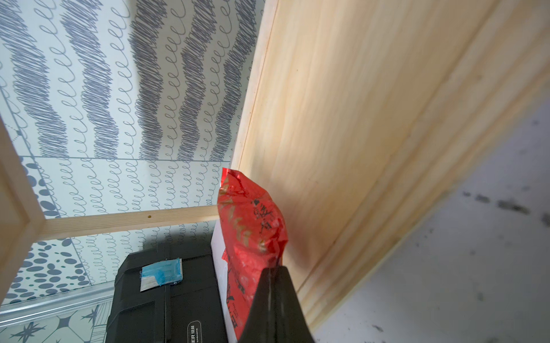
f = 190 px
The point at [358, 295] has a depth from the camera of 11.2 centimeters.
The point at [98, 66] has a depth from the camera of 22.9 centimeters.
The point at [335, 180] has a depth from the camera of 10.1 centimeters.
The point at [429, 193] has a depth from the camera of 6.4 centimeters.
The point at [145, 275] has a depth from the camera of 36.7 centimeters.
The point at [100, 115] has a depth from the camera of 26.1 centimeters.
